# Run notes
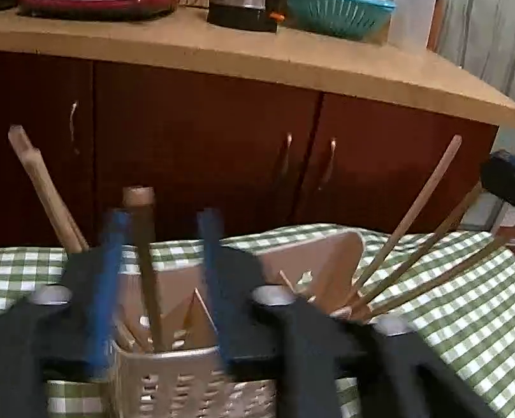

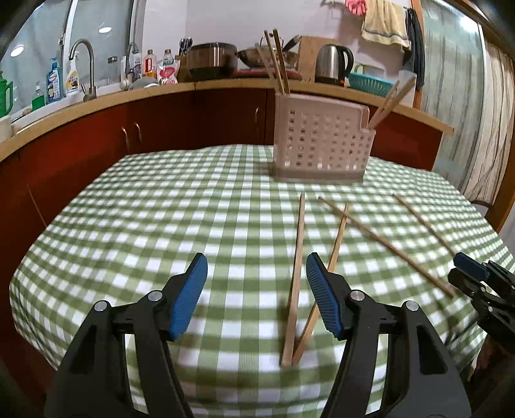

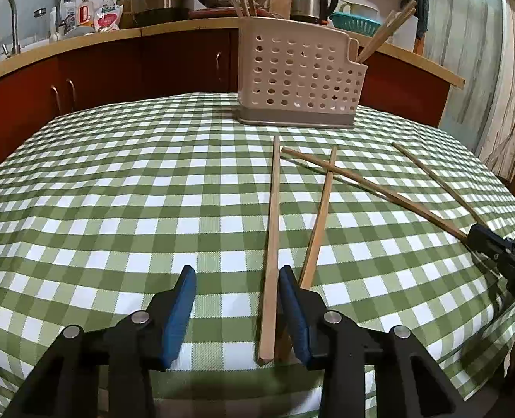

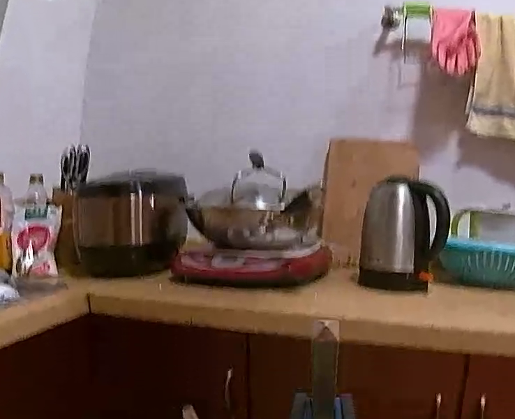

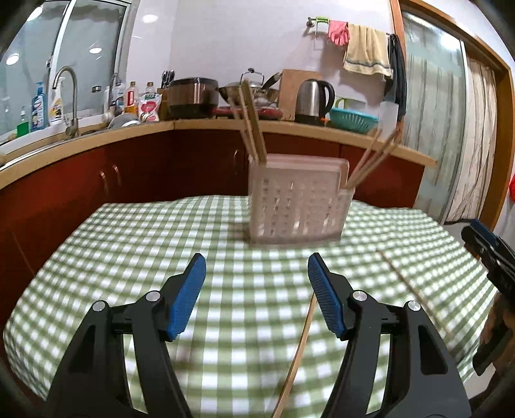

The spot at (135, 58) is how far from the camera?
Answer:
~34.9 inches
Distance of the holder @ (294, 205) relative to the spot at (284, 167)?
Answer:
~2.6 inches
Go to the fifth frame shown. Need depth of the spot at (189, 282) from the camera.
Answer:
~3.5 inches
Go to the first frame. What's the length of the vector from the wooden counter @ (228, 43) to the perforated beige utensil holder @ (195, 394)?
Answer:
~21.0 inches
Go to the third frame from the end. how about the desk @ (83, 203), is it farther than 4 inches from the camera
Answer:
yes
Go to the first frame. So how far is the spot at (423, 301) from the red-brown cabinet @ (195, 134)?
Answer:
~16.9 inches
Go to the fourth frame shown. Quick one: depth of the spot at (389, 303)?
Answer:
~28.5 inches
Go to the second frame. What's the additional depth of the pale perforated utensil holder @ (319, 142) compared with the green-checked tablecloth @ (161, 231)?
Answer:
~3.0 inches
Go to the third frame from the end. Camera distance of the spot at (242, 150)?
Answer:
~9.7 inches
